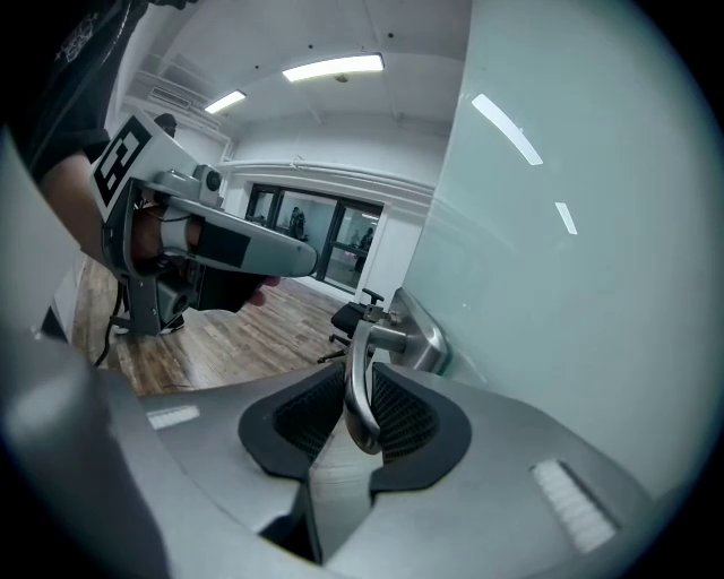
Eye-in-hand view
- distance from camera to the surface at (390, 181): 2.02m
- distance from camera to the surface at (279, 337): 1.42m
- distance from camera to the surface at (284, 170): 2.40m
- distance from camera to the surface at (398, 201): 2.26m
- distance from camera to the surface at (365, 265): 2.44m
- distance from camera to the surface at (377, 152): 2.12m
